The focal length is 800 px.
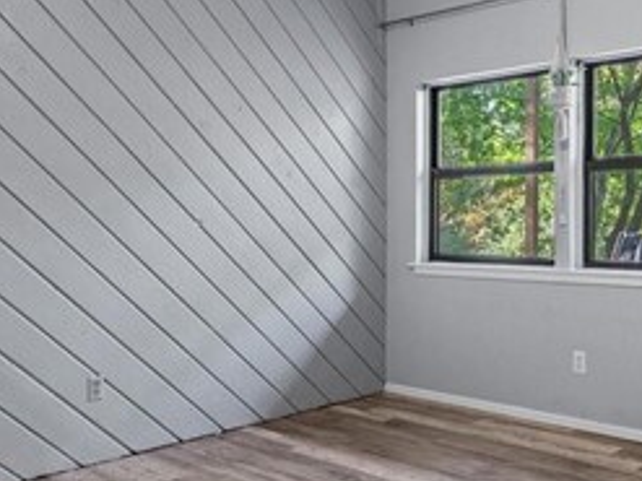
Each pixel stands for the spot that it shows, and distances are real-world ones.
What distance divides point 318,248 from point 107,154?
4.23 feet

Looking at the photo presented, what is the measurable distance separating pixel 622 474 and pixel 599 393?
68cm

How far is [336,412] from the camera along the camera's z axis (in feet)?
15.2

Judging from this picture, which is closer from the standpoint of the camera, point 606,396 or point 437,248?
point 606,396

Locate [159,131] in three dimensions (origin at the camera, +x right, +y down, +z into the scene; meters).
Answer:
(-0.74, -0.53, 4.11)

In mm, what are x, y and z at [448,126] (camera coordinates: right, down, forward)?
(791, -706, 4855)

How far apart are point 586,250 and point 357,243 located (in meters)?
1.45

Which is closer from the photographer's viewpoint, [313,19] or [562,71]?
[562,71]

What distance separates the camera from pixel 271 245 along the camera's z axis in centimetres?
451

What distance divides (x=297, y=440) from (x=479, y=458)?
3.10 feet

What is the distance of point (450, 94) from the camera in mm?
4822

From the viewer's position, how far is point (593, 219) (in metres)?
4.04

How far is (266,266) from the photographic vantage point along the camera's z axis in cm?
449

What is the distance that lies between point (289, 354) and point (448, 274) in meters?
1.00

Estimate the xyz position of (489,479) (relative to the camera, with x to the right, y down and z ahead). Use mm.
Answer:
(718, 1006, 3335)

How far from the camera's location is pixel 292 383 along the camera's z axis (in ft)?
15.2

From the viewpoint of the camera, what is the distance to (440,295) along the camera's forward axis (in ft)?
15.5

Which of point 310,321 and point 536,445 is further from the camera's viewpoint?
point 310,321

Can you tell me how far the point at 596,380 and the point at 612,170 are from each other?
109 centimetres

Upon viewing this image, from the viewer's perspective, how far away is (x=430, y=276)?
479 cm

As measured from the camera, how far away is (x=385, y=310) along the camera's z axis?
507 centimetres
